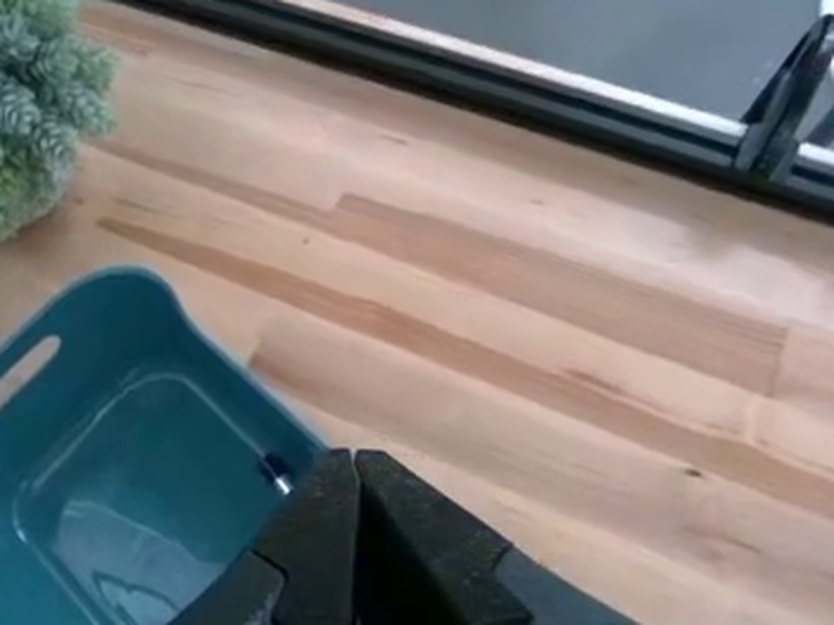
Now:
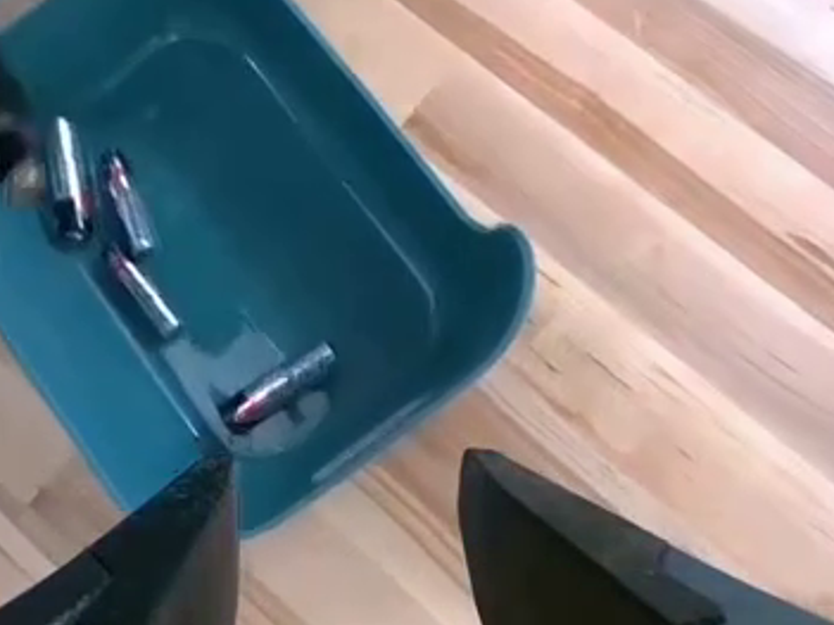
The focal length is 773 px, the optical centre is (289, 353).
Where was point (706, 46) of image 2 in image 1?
[453, 249]
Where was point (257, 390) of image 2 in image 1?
hidden
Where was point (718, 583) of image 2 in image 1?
on the gripper
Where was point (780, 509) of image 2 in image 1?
[632, 592]
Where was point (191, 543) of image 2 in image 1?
on the gripper
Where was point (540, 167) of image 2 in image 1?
[358, 370]
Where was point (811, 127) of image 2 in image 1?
[547, 287]
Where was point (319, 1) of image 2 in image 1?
hidden
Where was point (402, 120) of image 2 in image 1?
[242, 362]
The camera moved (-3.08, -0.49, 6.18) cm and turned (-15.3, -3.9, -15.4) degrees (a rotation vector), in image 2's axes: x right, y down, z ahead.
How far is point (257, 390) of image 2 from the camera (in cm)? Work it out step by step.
Match in image 1: hidden, so can't triangulate
Estimated depth ≈ 30.7 cm
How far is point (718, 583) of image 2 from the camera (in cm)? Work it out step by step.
Match in image 1: it moves with the camera, so can't triangulate
Estimated depth ≈ 6.7 cm
